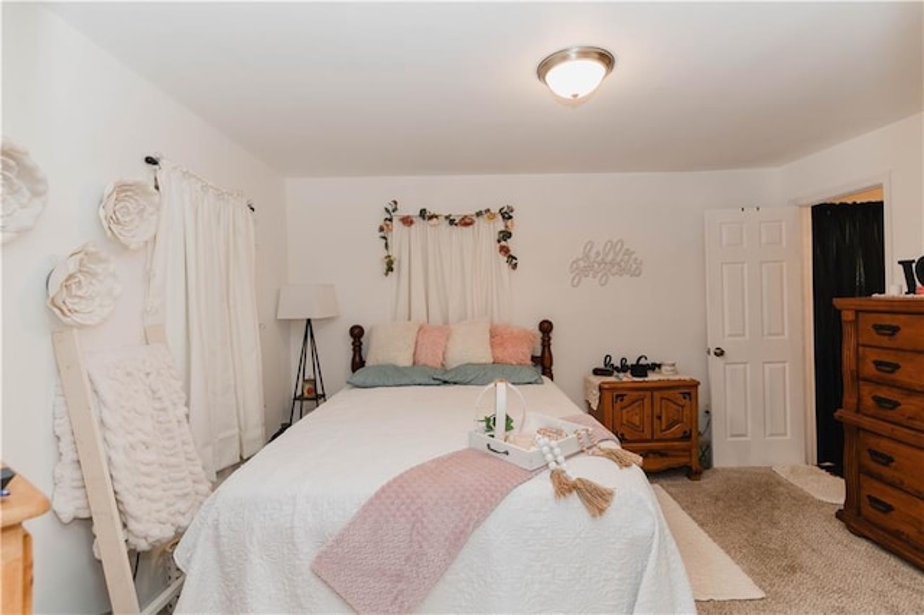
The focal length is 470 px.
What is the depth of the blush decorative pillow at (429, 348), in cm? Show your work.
Opposite edges: (434, 324), (428, 366)
Real size ≈ 33.1 cm
Size in pixels = √((434 − 428)² + (366 − 324)²) = 42 px
Distance = focal length × real size ÷ size in pixels = 470 × 33.1 ÷ 42 = 370.4 cm
